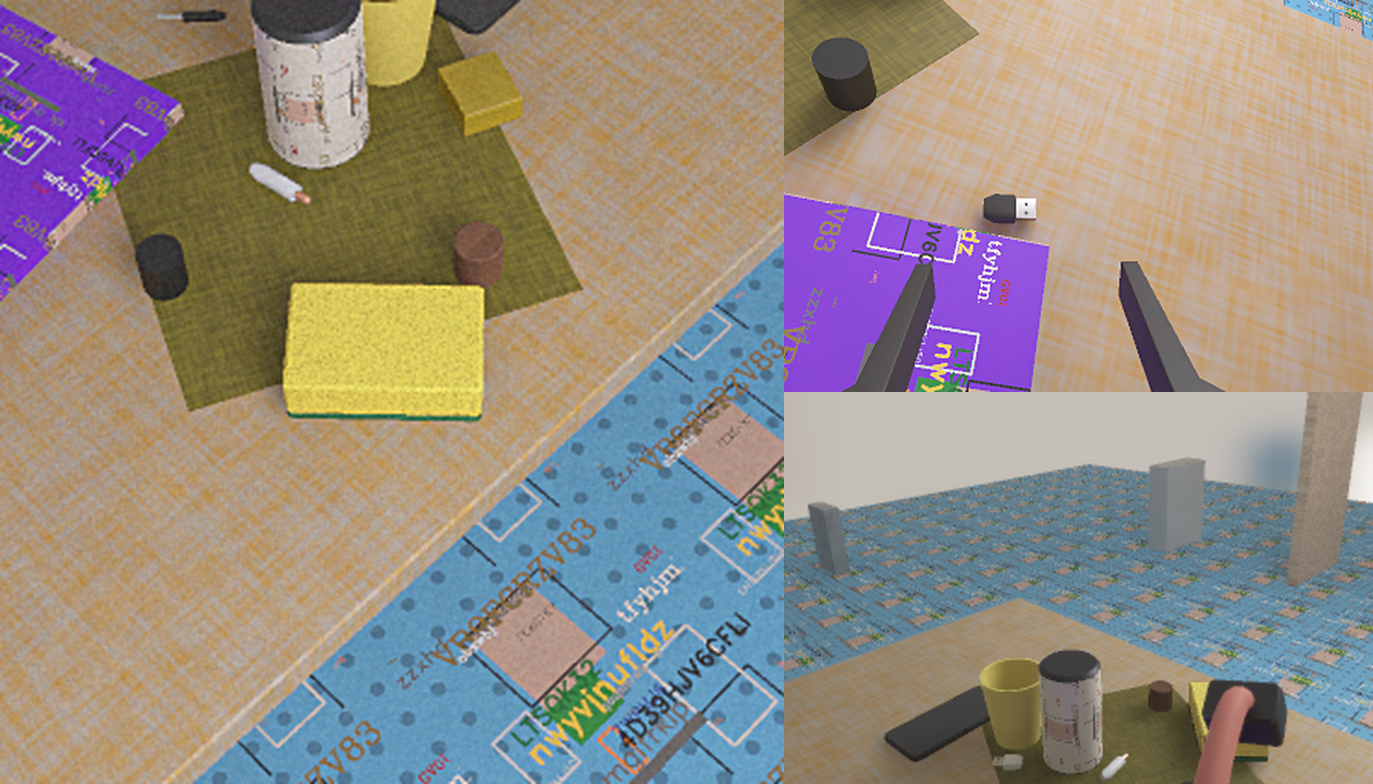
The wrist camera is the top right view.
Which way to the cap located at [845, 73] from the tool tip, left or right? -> For alignment with the cap located at [845, 73], the direction of travel is left.
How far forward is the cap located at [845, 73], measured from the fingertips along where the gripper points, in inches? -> Depth-wise, along the approach, the cap located at [845, 73] lies in front of the fingers by 4.4 inches.
